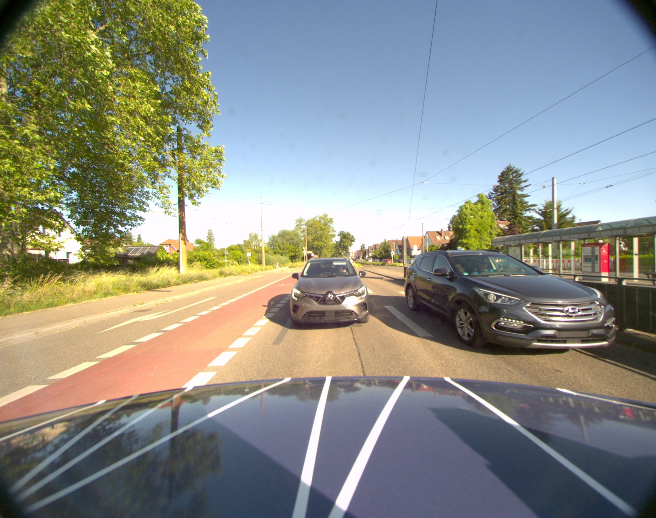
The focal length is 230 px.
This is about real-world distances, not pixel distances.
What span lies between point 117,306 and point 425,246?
76150mm

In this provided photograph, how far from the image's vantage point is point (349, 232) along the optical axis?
64413mm

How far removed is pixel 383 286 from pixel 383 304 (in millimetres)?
5120

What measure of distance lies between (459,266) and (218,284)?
47.5ft

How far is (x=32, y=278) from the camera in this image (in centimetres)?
927

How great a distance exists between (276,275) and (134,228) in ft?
42.6

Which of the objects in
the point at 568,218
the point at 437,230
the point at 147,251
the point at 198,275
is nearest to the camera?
the point at 198,275

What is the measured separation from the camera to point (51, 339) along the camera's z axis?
545 cm

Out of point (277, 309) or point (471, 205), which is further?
point (471, 205)

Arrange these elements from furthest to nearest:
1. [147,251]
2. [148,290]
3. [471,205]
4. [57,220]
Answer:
1. [471,205]
2. [147,251]
3. [148,290]
4. [57,220]

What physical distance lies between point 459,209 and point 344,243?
3115 cm

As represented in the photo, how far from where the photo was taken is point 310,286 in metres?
5.36

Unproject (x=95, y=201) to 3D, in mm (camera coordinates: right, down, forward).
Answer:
(-13164, -3354, 12991)

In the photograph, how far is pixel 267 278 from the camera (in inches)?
826

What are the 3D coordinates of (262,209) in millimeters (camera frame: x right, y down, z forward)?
(-9611, -7430, 33074)

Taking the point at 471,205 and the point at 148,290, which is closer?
the point at 148,290

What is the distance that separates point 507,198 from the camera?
2596 inches

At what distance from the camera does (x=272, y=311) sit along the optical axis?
24.7ft

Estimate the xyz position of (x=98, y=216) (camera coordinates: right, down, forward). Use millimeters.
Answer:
(-14184, -2776, 14146)

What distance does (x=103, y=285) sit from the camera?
10168mm

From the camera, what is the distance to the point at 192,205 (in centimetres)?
1362

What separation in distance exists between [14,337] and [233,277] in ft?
51.1

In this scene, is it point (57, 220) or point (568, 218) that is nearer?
point (57, 220)
